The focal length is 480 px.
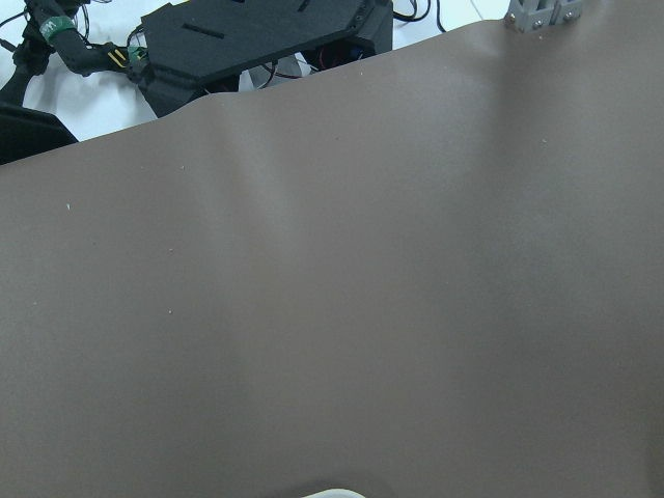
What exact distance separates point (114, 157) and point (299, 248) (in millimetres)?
217

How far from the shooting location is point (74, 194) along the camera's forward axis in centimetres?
46.2

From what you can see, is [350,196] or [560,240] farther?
[350,196]

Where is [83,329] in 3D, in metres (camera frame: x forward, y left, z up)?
(0.402, 0.207, -0.065)

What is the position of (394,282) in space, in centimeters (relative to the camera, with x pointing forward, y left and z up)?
(39.0, -5.0, -2.5)

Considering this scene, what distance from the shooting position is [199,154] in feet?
1.530

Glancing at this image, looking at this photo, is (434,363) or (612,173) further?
(612,173)

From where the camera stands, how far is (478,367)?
1.164ft

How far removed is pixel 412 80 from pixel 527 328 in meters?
0.263

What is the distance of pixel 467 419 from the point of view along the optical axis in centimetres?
34.0

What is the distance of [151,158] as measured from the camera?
470 mm

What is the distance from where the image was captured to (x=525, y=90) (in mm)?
457

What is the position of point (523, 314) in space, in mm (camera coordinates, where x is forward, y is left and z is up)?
(368, -145, -48)

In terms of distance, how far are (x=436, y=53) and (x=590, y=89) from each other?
150 millimetres

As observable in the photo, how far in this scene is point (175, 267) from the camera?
0.417 meters

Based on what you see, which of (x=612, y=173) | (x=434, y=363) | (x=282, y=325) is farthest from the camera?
(x=612, y=173)

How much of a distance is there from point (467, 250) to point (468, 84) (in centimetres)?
17.8

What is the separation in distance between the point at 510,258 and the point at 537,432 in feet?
0.430

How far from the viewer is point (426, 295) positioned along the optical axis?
382mm

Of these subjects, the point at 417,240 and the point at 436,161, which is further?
the point at 436,161

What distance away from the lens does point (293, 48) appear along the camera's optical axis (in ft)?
1.614

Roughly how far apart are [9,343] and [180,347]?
0.150m

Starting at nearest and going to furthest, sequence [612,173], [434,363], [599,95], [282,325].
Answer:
[434,363] < [282,325] < [612,173] < [599,95]
